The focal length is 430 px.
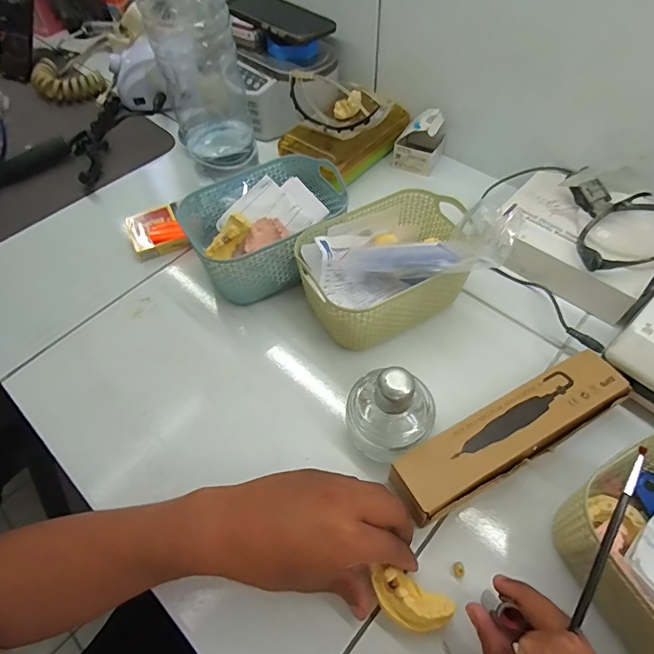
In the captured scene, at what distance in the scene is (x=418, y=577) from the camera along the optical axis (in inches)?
12.92

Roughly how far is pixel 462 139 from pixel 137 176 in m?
0.469

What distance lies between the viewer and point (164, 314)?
0.472m

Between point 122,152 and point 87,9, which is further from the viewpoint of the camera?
point 87,9

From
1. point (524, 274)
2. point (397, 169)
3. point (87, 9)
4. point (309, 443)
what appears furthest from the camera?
point (87, 9)

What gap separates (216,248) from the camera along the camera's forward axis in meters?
0.455

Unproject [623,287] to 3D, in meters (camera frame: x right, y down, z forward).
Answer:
(0.292, -0.039, 0.423)

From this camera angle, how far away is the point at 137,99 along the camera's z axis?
690 mm

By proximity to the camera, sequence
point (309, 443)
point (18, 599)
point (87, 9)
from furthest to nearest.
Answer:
point (87, 9)
point (309, 443)
point (18, 599)

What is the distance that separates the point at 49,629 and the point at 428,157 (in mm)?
614

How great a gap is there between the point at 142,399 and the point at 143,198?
0.330m

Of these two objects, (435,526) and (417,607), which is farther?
(435,526)

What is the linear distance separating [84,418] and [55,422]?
0.092 ft

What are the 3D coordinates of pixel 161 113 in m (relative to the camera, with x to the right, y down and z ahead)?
(-0.264, -0.341, 0.686)

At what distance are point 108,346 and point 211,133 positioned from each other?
0.297m

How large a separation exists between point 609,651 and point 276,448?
0.283 meters

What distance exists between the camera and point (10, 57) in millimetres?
802

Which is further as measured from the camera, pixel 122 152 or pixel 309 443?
pixel 122 152

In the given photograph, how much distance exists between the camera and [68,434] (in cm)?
40.8

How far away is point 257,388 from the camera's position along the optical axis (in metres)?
0.418

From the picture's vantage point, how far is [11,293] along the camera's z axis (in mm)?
520

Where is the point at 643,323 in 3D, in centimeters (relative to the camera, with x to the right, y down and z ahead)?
(27.2, -0.3, 36.9)

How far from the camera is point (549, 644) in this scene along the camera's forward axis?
0.704 ft
